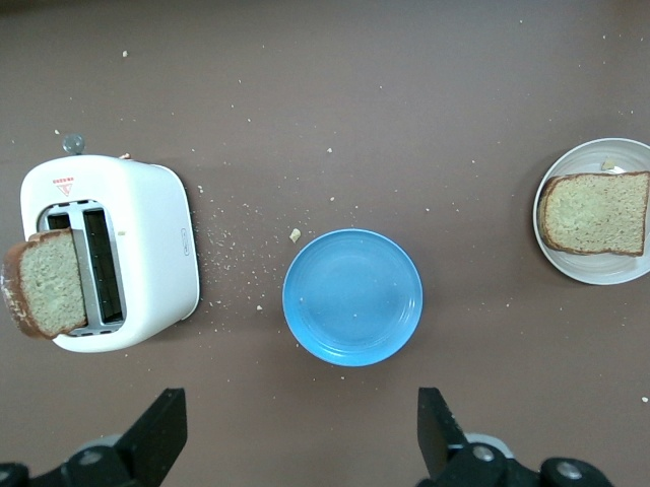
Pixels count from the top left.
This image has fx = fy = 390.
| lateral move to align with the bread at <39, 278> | 27.3 cm left |
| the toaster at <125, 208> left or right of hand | left |
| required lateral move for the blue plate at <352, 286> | right |
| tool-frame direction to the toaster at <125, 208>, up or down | up |
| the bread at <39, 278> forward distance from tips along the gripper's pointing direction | 21.9 cm |
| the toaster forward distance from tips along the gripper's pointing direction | 26.6 cm |
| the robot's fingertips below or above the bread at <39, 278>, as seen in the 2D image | below |
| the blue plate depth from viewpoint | 57.1 cm |
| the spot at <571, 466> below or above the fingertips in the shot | below |
